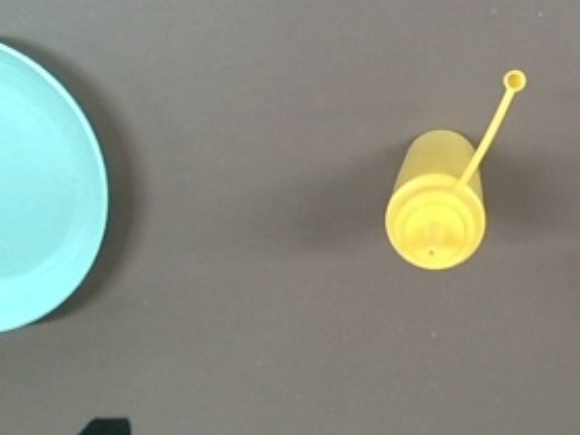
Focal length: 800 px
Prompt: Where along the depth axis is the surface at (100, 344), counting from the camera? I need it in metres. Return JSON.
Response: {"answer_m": 0.590}

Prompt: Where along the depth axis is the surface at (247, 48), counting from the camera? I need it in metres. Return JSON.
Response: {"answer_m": 0.515}

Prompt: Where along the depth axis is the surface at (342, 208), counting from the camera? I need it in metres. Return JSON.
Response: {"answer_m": 0.530}

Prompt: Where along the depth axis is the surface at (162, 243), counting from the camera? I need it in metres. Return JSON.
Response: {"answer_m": 0.561}

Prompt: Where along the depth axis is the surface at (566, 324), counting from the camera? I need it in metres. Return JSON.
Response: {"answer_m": 0.522}

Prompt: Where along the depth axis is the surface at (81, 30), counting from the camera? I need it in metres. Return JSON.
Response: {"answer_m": 0.533}

